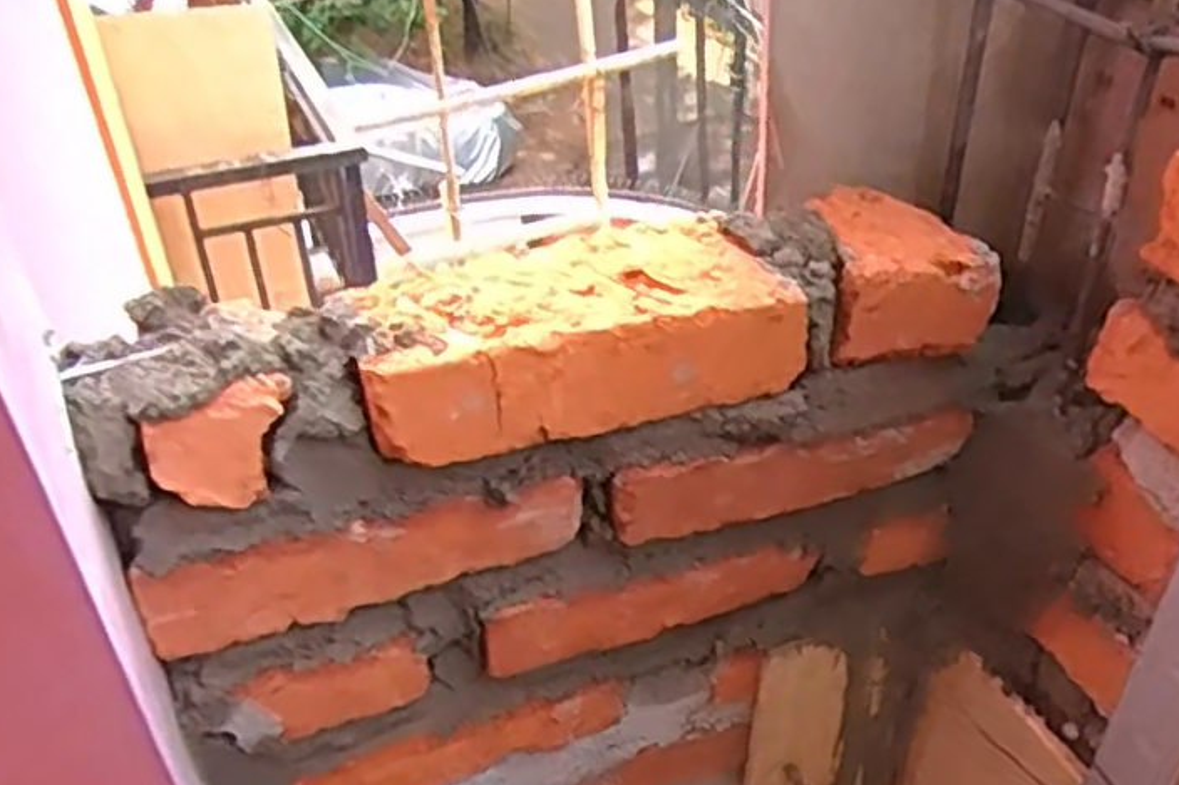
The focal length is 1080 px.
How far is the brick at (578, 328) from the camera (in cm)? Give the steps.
Endpoints: (362, 391), (806, 294)
Real size ≈ 20.3 cm
Size in pixels = √((806 - 362)² + (391 - 294)²) = 454 px
Distance = focal length · real size / size in pixels = 1080 · 20.3 / 454 = 48.3 cm
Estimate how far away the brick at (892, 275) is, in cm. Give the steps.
Endpoints: (807, 202), (976, 342)
Real size ≈ 10.7 cm
Size in pixels = √((976 - 807)² + (342 - 202)²) = 219 px
Distance = focal length · real size / size in pixels = 1080 · 10.7 / 219 = 52.8 cm
